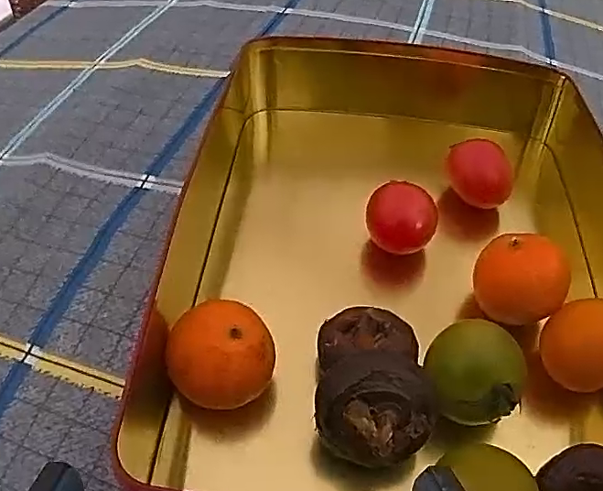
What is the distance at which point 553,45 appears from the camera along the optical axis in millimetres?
401

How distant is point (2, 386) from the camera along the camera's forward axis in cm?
19.9

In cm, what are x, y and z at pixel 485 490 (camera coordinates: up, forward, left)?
(-6.8, 14.4, -5.5)

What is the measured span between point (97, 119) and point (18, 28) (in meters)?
0.208

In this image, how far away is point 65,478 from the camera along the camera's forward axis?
90 mm

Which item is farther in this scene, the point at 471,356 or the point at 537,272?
the point at 537,272

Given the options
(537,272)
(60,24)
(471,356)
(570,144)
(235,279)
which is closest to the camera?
(471,356)

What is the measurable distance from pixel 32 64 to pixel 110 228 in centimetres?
21.2

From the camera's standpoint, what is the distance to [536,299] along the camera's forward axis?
0.199 metres

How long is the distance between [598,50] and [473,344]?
0.359 metres

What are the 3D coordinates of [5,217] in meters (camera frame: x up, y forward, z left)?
(0.018, 0.261, 0.151)

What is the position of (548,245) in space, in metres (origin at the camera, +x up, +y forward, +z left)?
(0.002, 0.202, -0.095)

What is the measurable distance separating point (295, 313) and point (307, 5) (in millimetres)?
300

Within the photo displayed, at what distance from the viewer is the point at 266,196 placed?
0.884 ft

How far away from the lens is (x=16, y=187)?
0.278m

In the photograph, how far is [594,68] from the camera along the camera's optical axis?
0.382 metres

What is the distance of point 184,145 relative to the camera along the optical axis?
300 mm

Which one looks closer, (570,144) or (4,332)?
(4,332)

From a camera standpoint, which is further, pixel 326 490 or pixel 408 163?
pixel 408 163

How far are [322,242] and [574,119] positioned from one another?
146 millimetres

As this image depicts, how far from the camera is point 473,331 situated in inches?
7.14

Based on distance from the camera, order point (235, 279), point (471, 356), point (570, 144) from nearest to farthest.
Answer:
point (471, 356), point (235, 279), point (570, 144)

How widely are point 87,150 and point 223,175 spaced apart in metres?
0.091
